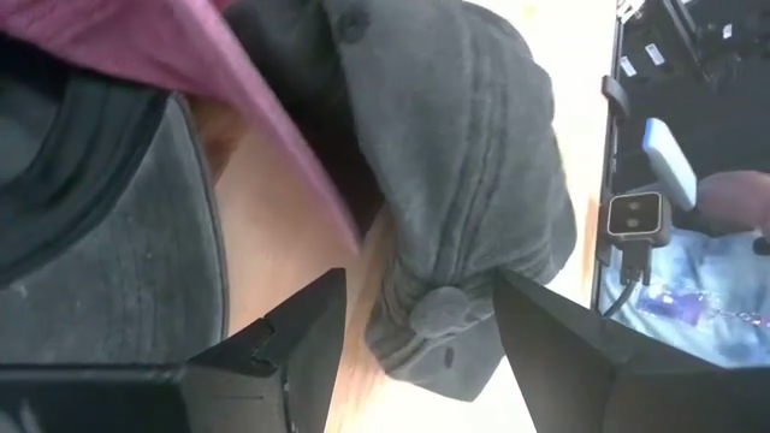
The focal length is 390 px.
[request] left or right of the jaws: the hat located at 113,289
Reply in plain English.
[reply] Measured against the claw, the hat located at 113,289 lies left.
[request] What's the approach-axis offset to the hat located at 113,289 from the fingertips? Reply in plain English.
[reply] For the fingertips to be even with the hat located at 113,289, the arm must advance 2.0 cm.
